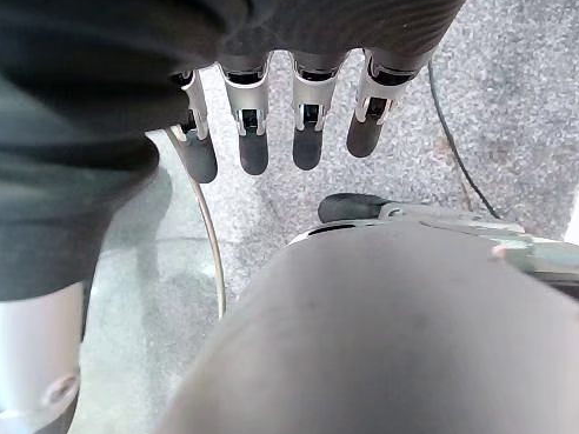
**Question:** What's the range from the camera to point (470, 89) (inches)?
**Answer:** 24.3 in

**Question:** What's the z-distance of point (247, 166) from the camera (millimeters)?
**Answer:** 177 mm

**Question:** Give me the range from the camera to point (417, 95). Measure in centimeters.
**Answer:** 62.3 cm

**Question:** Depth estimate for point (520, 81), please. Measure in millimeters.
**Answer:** 608 mm

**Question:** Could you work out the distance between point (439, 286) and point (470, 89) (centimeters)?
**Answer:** 58.1 cm

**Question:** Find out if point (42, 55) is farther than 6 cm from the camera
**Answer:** no

